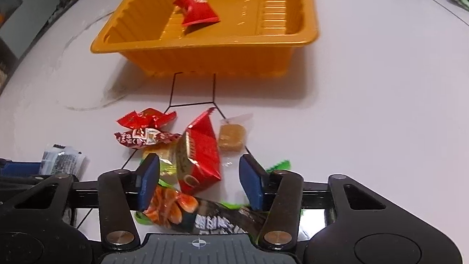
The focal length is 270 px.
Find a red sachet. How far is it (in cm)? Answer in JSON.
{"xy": [199, 152], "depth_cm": 18.9}
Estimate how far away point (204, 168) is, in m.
0.176
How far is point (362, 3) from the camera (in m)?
0.296
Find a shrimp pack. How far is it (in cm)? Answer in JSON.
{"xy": [196, 214], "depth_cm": 15.9}
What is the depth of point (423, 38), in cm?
23.4
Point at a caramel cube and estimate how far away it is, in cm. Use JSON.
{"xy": [232, 136], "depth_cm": 21.4}
